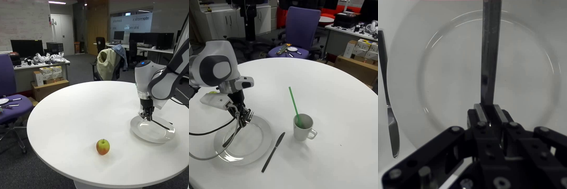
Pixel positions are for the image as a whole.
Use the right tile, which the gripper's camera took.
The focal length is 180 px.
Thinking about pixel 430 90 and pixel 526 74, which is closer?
pixel 526 74

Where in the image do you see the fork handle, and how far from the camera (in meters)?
(490,47), 0.158 meters

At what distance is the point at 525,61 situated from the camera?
8.79 inches

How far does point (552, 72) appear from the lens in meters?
0.221

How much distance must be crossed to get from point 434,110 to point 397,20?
0.137 m

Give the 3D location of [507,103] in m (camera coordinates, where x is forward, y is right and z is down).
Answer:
(0.237, 0.044, 0.012)

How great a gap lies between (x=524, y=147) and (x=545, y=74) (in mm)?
147

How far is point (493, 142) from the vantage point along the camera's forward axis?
0.100 metres

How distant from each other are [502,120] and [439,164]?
0.198 feet

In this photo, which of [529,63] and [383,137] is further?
[383,137]

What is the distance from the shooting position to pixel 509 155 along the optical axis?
0.398ft

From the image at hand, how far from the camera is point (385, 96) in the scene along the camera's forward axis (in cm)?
26.9

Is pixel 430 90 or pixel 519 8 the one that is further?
pixel 430 90

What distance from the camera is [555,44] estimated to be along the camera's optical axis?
0.684 feet

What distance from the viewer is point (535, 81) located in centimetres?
22.7

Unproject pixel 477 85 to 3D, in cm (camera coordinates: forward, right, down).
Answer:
(23.8, 0.7, -1.2)

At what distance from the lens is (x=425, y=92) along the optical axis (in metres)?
0.250

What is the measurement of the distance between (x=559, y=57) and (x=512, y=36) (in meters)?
0.056
